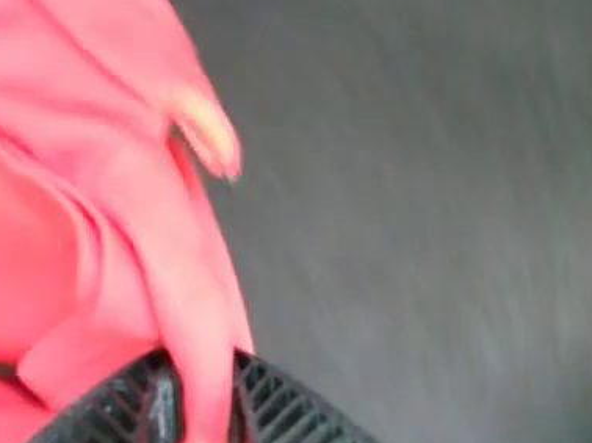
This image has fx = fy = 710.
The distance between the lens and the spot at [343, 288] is 8.5 inches.
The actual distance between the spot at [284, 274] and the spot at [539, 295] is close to 3.0 inches.
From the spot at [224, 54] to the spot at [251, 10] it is 0.6 inches.
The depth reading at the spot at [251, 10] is 8.0 inches.
